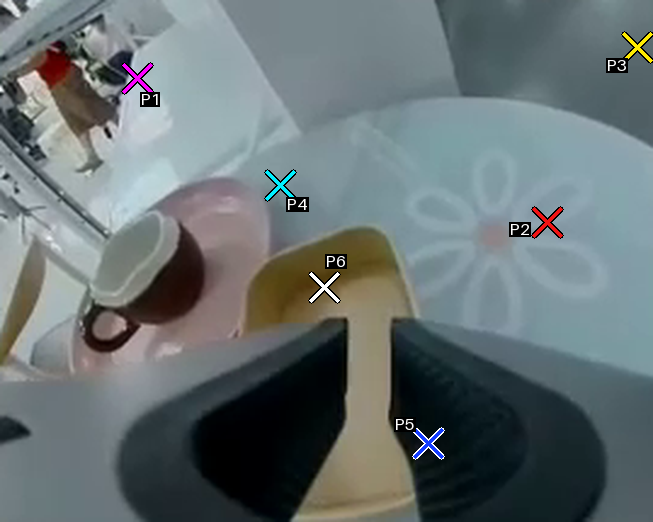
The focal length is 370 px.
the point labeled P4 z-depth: 39.7cm.
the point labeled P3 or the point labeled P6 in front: The point labeled P6.
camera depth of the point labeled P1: 138.6cm.
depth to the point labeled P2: 23.6cm.
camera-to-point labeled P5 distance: 9.8cm.
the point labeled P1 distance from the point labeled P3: 199.3cm.
